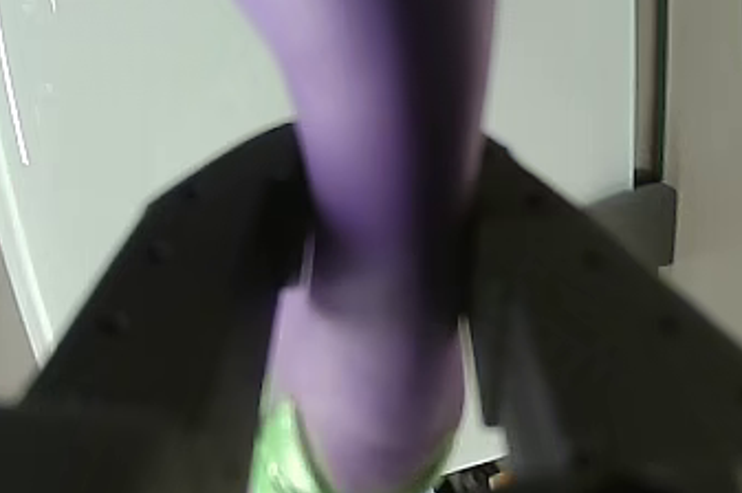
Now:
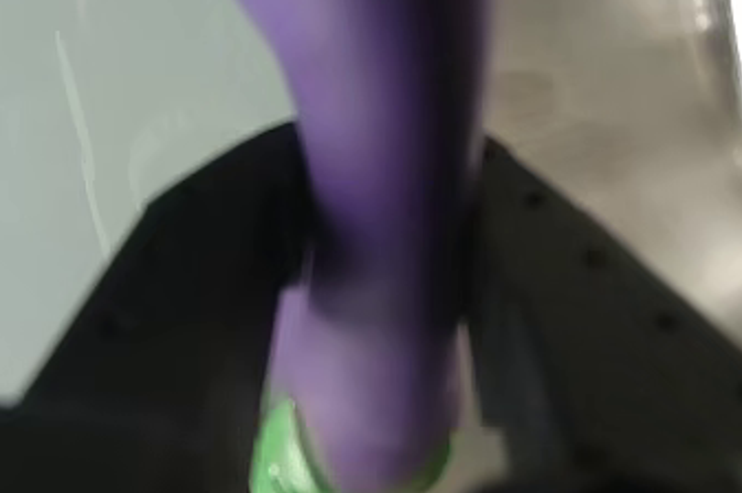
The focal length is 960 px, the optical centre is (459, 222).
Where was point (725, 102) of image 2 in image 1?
out of view
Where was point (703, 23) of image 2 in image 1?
out of view
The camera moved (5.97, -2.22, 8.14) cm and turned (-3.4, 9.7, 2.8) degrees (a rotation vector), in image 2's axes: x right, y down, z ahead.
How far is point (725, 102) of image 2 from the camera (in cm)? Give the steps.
Match in image 1: out of view, so can't triangulate
Estimated depth ≈ 26.7 cm
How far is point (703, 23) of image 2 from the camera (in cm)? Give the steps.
Match in image 1: out of view, so can't triangulate
Estimated depth ≈ 26.6 cm
